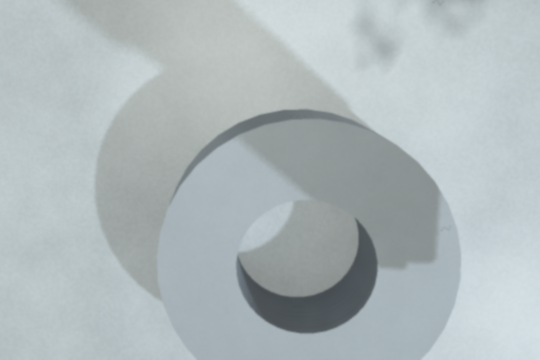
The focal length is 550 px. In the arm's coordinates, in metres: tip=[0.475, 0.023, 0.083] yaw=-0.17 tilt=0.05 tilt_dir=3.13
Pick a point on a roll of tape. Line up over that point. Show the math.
Roll of tape: at (380, 279)
Where the gripper would land: (249, 258)
Gap right in the image: about 0.029 m
Gap up in the image: about 0.003 m
Image right, in the arm's axes = (cos(yaw), sin(yaw)) = (cos(-0.17), sin(-0.17)) = (0.986, -0.169)
Image up, in the arm's axes = (-sin(yaw), cos(yaw)) = (0.169, 0.986)
Move = gap right * image right + gap up * image up = 0.029 * (0.986, -0.169) + 0.003 * (0.169, 0.986) = (0.029, -0.002) m
New position = tip + move = (0.475, 0.023) + (0.029, -0.002) = (0.504, 0.021) m
Distance to move = sqrt(0.029^2 + (-0.002)^2) = 0.029 m
Already lined up (within 0.02 m)? 0.029 >= 0.02, so no
